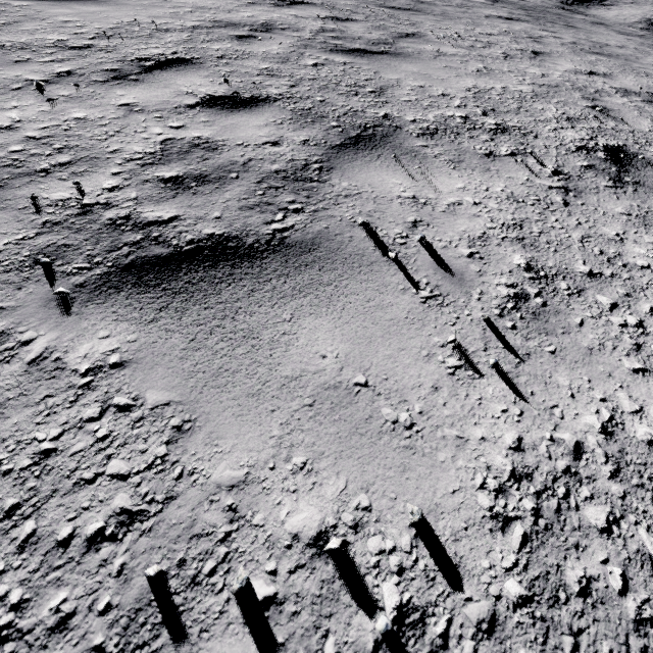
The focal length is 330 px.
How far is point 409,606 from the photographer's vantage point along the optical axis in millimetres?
825

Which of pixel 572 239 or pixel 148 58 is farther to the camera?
pixel 148 58

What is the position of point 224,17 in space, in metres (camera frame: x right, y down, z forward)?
(-1.38, -4.21, 4.45)

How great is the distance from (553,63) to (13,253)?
7.02 meters

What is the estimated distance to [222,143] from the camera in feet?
7.41

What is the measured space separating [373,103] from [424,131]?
62 centimetres

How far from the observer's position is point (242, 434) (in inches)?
41.3

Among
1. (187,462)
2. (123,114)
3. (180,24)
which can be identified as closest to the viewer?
(187,462)

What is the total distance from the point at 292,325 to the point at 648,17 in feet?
370

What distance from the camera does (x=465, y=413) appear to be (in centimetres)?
116

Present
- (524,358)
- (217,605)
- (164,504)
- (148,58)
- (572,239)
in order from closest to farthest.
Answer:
(217,605) → (164,504) → (524,358) → (572,239) → (148,58)

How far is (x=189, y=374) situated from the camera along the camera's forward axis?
45.6 inches

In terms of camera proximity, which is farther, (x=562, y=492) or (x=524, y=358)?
(x=524, y=358)

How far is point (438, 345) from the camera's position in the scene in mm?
1335

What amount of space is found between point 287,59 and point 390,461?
417 centimetres

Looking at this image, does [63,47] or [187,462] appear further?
[63,47]

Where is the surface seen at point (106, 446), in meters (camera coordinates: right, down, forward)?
(-0.67, 0.37, 1.00)

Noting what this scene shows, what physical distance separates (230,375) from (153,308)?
46 cm

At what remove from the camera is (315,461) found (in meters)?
1.02

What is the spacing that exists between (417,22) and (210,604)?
8.27 meters

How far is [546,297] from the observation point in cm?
158

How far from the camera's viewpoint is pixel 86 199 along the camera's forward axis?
5.71 feet

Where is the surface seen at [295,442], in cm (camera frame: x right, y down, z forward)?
(-10, 37, 105)
